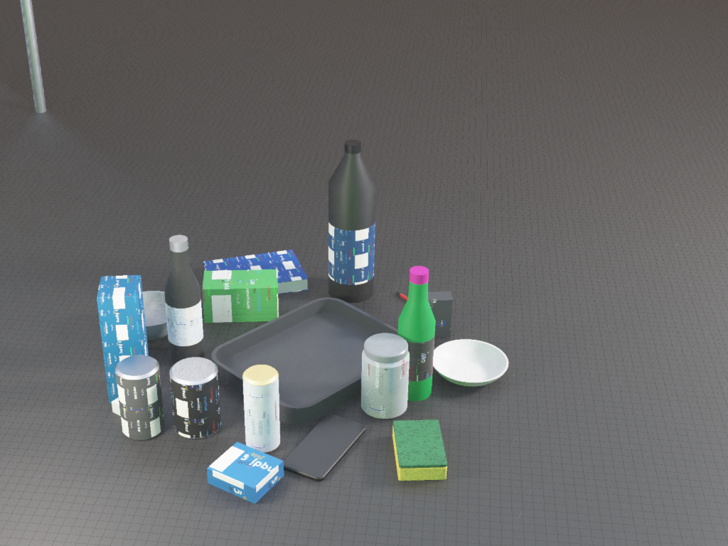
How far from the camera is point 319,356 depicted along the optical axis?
6.194 feet

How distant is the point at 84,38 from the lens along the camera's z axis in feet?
11.471

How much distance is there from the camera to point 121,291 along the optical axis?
1.681 meters

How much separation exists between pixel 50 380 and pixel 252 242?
1.942 ft

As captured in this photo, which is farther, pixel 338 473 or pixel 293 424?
pixel 293 424

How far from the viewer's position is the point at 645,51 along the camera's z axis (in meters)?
3.481

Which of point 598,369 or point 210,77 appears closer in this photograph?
point 598,369

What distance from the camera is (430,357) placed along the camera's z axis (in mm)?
1753

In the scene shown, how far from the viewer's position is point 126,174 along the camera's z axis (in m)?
2.562

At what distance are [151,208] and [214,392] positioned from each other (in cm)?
84.8

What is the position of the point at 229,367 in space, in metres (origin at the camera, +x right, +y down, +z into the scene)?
(-0.231, 0.164, 1.852)

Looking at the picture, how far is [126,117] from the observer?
2.887 meters

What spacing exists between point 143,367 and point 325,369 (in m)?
0.346

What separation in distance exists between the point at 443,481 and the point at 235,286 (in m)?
0.577

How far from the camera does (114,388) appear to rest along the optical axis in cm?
174.7

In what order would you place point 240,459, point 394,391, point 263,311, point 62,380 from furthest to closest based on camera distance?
point 263,311, point 62,380, point 394,391, point 240,459

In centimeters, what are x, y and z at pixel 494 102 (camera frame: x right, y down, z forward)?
(36.9, -48.1, 303.8)
